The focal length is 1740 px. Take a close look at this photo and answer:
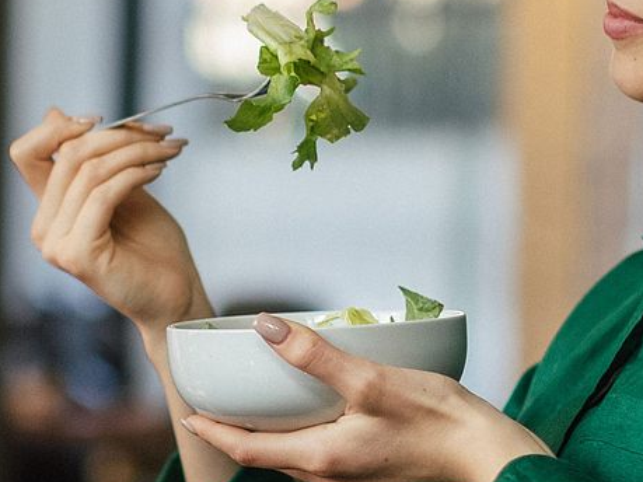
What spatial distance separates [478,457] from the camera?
1.00m

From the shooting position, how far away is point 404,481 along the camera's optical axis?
3.36 ft

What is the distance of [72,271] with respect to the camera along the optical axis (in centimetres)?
134

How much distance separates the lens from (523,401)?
1463 mm

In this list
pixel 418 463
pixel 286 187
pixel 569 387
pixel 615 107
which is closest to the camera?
pixel 418 463

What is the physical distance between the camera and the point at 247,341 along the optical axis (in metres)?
1.02

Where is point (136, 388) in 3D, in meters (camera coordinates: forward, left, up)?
(6.86, 0.71, -0.57)

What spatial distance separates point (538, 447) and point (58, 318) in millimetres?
4975

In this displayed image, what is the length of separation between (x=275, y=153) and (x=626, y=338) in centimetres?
591

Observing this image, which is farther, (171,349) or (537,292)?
(537,292)

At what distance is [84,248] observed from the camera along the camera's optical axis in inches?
52.0

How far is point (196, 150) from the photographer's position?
7116mm

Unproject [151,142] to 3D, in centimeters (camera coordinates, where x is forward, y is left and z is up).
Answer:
(132, 13, 7)

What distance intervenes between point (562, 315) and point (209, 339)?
3598 millimetres

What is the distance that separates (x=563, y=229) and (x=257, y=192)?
2.62 meters

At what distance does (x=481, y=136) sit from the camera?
22.5 ft

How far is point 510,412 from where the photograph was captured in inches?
57.6

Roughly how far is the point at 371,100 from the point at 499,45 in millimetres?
561

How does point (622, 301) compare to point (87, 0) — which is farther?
point (87, 0)

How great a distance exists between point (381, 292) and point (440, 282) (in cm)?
24

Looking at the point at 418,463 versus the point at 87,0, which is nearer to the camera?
the point at 418,463

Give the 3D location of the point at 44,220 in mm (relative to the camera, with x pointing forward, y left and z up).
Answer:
(1336, 208, 16)

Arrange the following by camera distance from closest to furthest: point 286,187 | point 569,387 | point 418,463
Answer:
1. point 418,463
2. point 569,387
3. point 286,187
